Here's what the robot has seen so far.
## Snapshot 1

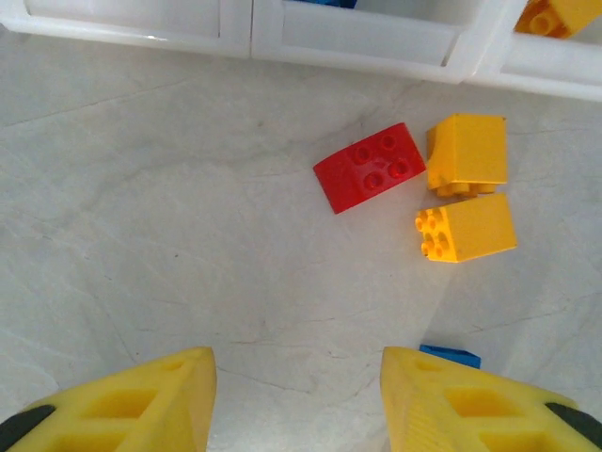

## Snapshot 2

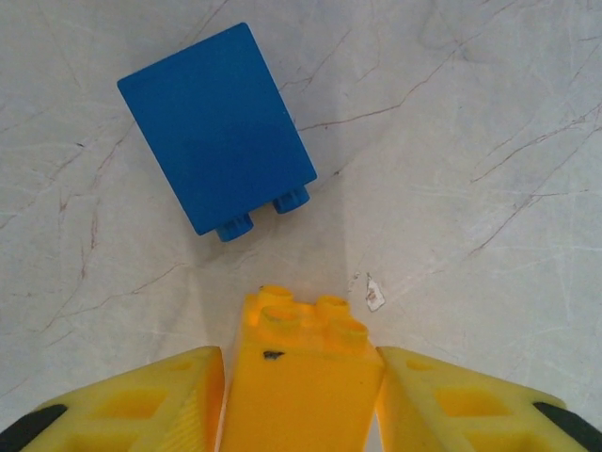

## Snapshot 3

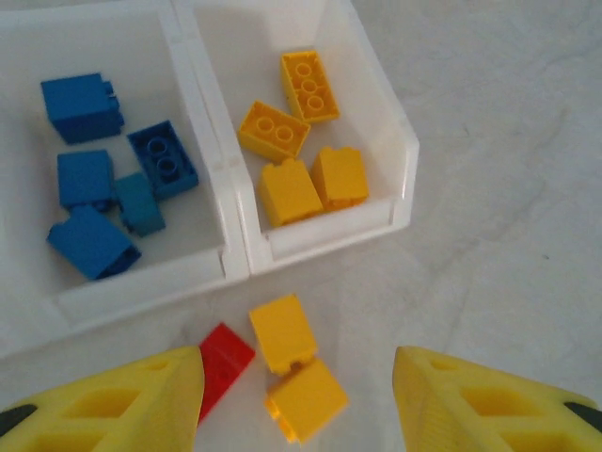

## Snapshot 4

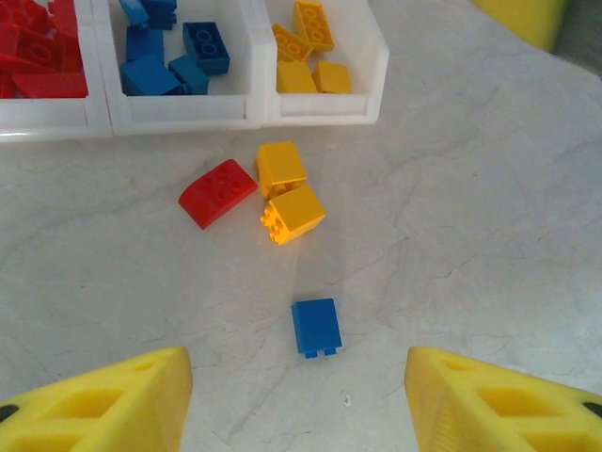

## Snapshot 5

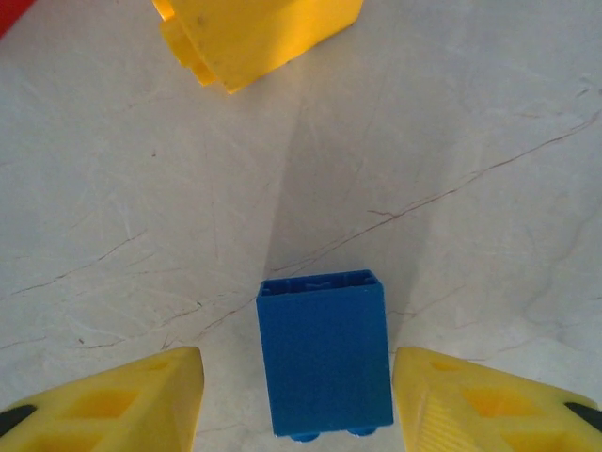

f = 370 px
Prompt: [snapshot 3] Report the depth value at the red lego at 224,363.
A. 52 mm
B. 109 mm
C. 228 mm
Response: C

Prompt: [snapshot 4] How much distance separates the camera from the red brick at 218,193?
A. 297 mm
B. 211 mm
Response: A

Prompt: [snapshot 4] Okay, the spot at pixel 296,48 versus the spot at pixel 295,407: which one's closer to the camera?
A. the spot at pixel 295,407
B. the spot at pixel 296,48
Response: A

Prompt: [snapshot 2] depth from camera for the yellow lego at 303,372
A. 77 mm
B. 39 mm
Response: A

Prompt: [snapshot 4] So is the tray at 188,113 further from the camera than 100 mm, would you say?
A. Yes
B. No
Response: A

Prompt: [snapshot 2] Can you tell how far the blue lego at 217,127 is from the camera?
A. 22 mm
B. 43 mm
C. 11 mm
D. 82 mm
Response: D

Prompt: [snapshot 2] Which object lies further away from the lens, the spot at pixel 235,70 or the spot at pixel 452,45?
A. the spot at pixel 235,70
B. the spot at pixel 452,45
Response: B

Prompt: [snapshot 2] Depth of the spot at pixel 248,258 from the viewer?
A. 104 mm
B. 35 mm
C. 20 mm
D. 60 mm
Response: A

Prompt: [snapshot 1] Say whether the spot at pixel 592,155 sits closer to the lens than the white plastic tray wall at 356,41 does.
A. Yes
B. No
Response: B

